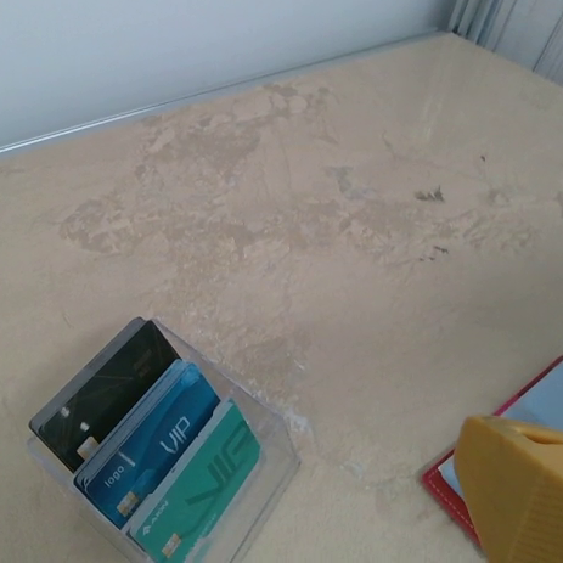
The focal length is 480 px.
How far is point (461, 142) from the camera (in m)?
0.533
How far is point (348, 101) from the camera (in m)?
0.592
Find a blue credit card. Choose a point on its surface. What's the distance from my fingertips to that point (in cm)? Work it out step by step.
Where the fingertips would meet: at (215, 440), depth: about 9.4 cm
Blue credit card: at (150, 442), depth: about 25.8 cm
Ahead = object depth - fingertip depth = 25.8 - 9.4 = 16.4 cm
Right of the fingertips: about -3.4 cm
Down from the fingertips: about 6.1 cm
Total distance = sqrt(ahead^2 + right^2 + down^2) = sqrt(16.4^2 + (-3.4)^2 + 6.1^2) = 17.8 cm
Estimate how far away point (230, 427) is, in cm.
27.1
